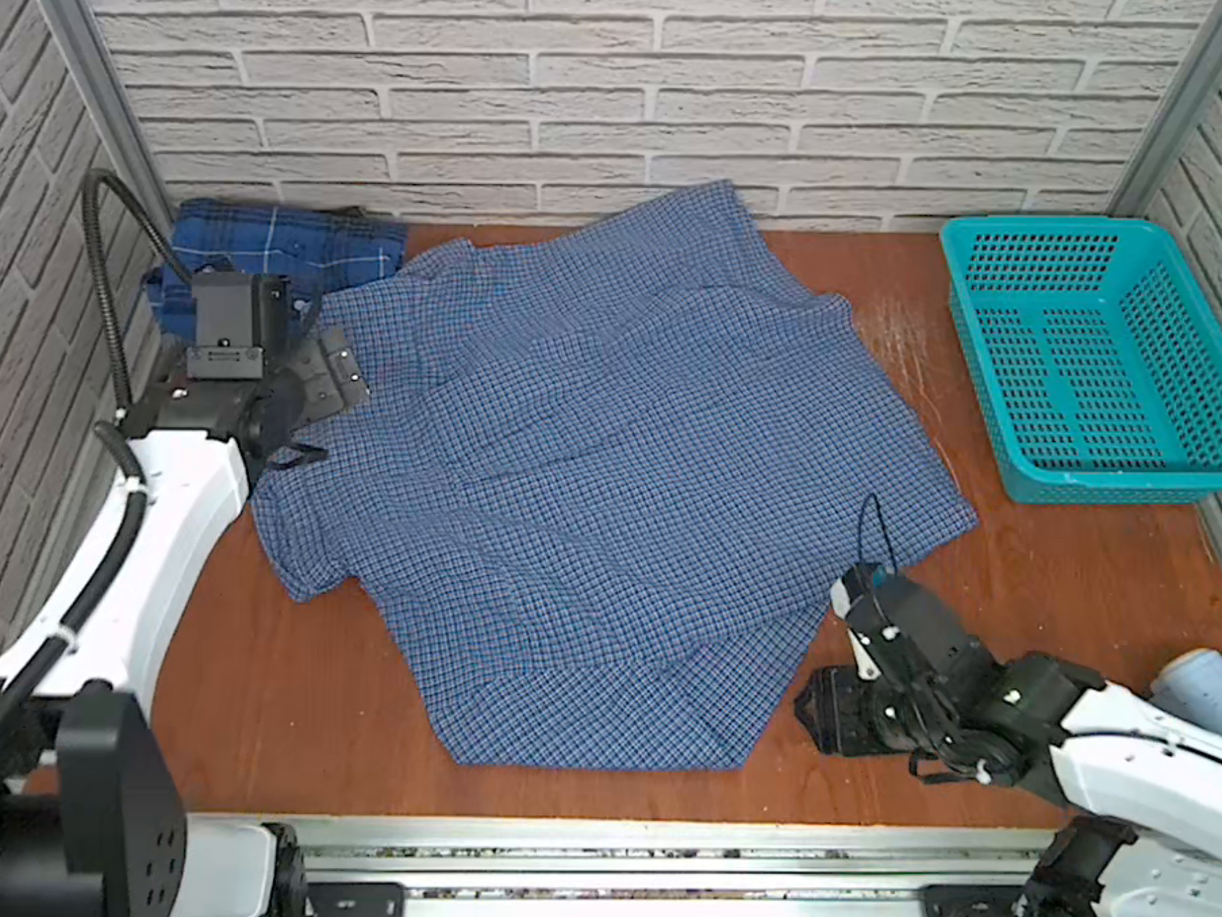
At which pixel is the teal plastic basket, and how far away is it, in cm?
(1099, 371), 112.7 cm
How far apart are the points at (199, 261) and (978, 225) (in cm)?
87.9
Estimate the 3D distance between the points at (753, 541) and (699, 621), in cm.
10.2
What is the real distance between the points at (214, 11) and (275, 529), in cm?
54.5
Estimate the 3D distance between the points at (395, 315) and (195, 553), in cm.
53.7
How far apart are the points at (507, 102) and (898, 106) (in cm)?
45.6
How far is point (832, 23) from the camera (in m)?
1.06
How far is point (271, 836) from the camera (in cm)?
66.1
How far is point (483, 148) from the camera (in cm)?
117.7
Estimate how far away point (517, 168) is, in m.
1.20
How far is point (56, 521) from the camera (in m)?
1.03
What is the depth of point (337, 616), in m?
0.92
